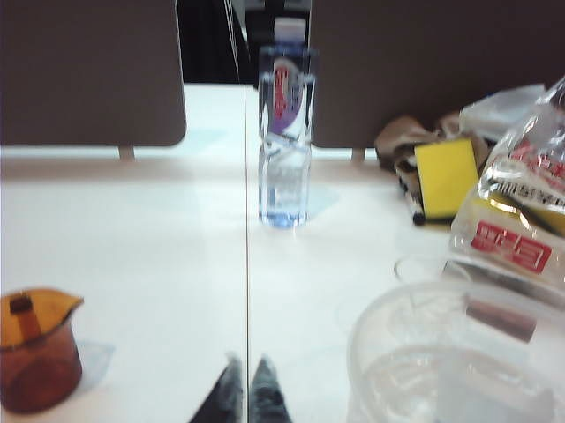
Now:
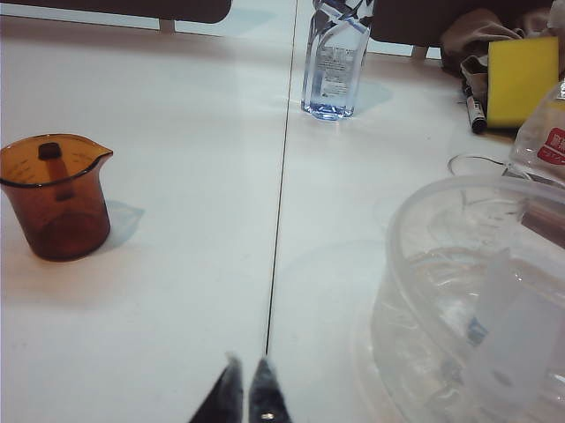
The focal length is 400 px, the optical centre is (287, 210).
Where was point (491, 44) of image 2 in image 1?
[416, 149]
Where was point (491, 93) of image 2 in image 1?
[423, 191]
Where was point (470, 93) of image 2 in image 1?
[406, 189]
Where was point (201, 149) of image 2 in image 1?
[167, 272]
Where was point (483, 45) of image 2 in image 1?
[410, 148]
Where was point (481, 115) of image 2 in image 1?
[419, 208]
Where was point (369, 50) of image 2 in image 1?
[313, 158]
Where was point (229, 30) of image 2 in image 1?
[187, 150]
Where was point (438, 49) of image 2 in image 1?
[373, 150]
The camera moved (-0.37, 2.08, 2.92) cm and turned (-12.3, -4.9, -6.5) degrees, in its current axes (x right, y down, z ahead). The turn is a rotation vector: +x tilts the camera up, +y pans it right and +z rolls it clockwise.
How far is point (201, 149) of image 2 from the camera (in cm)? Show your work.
In image 1: (167, 272)
Lens distortion: small
Corrected for the turn = (167, 272) rotated by (12.3, 4.9, 6.5) degrees = (203, 174)
Parallax in y = 174 − 149 = 25 px
Pixels from centre = 174 − 210 = -36 px
Depth = (focal length × move down − pixels from centre × move ahead) / parallax = (400 × 2.08 − (-36) × 2.92) / 25 = (832 − (-105.12)) / 25 = 937.12 / 25 = 37.5 cm
